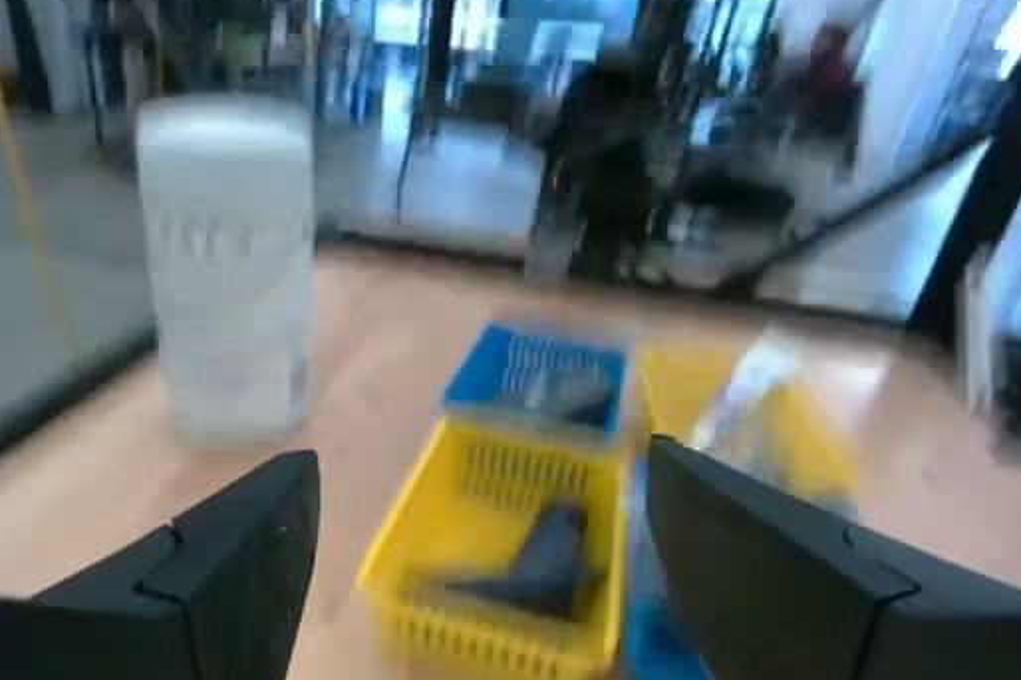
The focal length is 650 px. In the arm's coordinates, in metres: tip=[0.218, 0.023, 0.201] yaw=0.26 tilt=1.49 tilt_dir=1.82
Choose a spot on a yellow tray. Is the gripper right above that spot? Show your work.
Yellow tray: pixel (489, 474)
Going straight down, the gripper lands: below the image
Offset right in the image ≈ 0.050 m
Offset up in the image ≈ 0.244 m
Image right, in the arm's axes = (cos(yaw), sin(yaw)) = (cos(0.26), sin(0.26)) = (0.966, 0.257)
Image up, in the arm's axes = (-sin(yaw), cos(yaw)) = (-0.257, 0.966)
Move = offset right × image right + offset up × image up = 0.050 × (0.966, 0.257) + 0.244 × (-0.257, 0.966) = (-0.014, 0.249) m
Target = tip + move = (0.218, 0.023) + (-0.014, 0.249) = (0.204, 0.272) m
Length of the move = √((-0.014)² + 0.249²) = 0.249 m
Lined up (within 0.02 m)? 0.249 ≥ 0.02, so no
